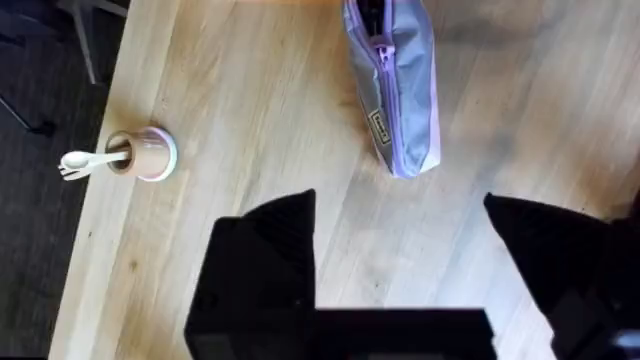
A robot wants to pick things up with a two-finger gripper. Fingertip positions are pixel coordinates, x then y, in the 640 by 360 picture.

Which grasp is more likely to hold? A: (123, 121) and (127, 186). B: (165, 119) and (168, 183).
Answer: A

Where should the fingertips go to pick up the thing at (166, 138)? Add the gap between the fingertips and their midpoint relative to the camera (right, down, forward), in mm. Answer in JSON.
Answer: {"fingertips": [[122, 123], [125, 184]], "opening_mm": 82, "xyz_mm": [-258, -39, 488]}

